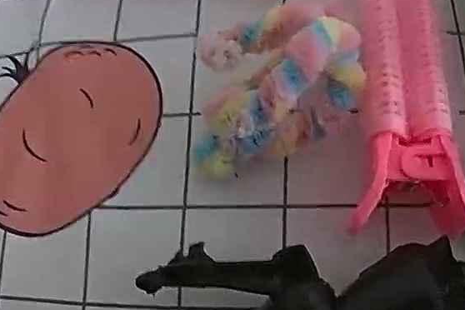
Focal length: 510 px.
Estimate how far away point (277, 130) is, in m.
0.130
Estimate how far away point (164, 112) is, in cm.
15.7
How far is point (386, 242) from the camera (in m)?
0.140
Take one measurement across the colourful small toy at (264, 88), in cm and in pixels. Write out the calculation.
True span ~ 4.2 cm
Edges: (202, 116), (358, 48)
Apparent span = sqrt((358 - 202)**2 + (116 - 48)**2) = 170 px
